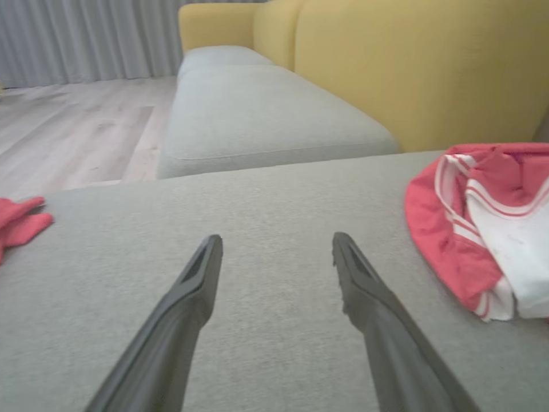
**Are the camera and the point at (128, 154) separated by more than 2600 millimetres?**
No.

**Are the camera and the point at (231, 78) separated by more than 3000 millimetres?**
No.

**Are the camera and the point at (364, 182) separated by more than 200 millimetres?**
Yes.

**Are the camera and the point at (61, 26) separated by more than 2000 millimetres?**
Yes.

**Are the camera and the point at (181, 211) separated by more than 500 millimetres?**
No.

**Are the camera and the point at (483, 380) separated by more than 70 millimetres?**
Yes.

